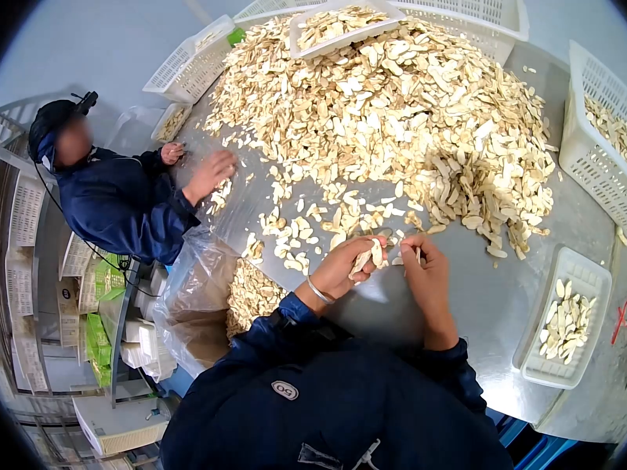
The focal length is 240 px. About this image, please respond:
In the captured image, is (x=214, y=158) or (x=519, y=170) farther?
(x=214, y=158)

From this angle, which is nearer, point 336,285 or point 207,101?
point 336,285

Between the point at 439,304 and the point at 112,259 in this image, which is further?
the point at 112,259

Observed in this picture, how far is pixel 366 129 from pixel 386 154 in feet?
0.213

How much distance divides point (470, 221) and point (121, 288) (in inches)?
62.70

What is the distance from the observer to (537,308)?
290mm

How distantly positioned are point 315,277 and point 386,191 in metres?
0.230

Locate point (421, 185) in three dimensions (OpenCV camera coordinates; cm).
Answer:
(20.4, -9.4, 41.7)

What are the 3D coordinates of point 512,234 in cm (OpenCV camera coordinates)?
(37.0, 0.0, 33.4)

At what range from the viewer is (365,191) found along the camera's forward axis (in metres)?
0.481

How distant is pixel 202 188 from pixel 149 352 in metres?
1.485

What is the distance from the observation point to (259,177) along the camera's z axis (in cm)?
59.6

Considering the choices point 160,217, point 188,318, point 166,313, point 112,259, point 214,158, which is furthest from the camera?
point 112,259

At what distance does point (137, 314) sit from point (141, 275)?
35.1 centimetres

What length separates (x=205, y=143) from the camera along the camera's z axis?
2.488ft

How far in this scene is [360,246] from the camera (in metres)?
0.368

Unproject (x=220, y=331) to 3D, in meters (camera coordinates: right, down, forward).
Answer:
(-0.408, 0.422, 0.933)

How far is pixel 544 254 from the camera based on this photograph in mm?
308

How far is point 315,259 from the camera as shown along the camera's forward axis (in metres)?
0.486

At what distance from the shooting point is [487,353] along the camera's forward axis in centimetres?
31.7

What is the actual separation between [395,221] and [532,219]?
0.298m

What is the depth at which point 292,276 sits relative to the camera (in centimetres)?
49.7

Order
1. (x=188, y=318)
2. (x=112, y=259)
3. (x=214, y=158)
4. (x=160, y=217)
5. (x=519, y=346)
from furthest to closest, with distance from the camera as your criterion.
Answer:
1. (x=112, y=259)
2. (x=188, y=318)
3. (x=214, y=158)
4. (x=160, y=217)
5. (x=519, y=346)
